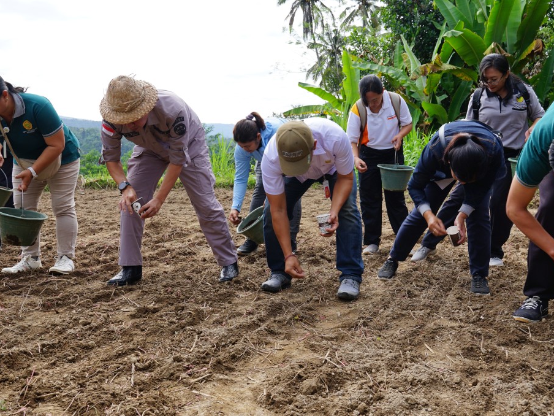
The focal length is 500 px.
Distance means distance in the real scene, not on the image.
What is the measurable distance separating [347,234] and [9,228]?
2.23 m

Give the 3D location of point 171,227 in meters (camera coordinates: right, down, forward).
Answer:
(-1.16, 0.22, 5.58)

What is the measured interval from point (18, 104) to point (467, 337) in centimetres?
320

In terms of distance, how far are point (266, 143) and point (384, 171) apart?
0.99 m

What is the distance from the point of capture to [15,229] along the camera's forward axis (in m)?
3.38

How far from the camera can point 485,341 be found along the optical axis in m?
2.63

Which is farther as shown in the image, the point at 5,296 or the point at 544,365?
the point at 5,296

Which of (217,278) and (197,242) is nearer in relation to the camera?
(217,278)

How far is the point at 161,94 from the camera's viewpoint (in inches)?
128

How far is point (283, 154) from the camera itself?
270cm

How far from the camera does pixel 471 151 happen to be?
104 inches

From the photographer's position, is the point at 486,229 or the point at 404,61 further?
the point at 404,61

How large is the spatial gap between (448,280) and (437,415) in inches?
68.2

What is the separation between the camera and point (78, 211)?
6.57 meters

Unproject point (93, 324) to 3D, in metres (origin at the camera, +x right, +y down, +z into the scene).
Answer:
(-1.04, 0.67, 2.90)

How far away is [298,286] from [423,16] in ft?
32.6

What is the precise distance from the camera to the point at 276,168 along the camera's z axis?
292 cm

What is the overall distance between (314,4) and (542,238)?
27.3 meters

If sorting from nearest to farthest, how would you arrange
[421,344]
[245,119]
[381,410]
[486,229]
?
[381,410] < [421,344] < [486,229] < [245,119]

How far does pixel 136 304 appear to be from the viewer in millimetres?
3244

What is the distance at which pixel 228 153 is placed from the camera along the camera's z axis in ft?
32.4

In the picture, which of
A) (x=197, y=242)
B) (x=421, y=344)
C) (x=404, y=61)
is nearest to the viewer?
(x=421, y=344)

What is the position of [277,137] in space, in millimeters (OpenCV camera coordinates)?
(6, -382, 2725)
